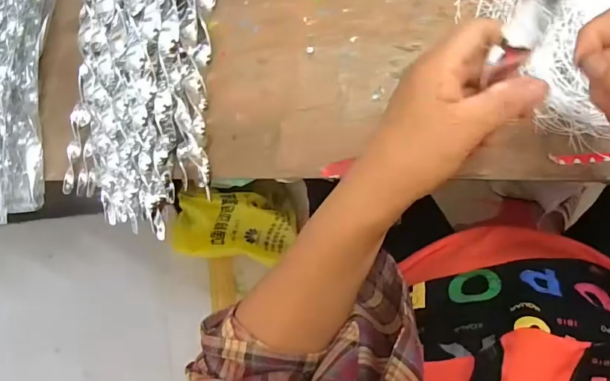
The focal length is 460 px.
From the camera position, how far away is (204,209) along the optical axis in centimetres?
99.0

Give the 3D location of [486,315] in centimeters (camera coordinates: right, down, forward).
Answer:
(12.9, 9.1, 30.4)

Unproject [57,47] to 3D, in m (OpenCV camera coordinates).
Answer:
(-0.322, -0.175, 0.500)

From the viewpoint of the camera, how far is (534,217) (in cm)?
94.1

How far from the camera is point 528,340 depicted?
0.832 feet

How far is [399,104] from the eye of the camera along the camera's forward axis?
24.5 centimetres

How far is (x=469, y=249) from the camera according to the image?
0.381 meters

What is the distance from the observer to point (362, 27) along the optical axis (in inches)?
14.38

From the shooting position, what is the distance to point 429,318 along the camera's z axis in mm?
321

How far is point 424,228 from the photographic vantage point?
0.555 meters

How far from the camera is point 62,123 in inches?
19.57
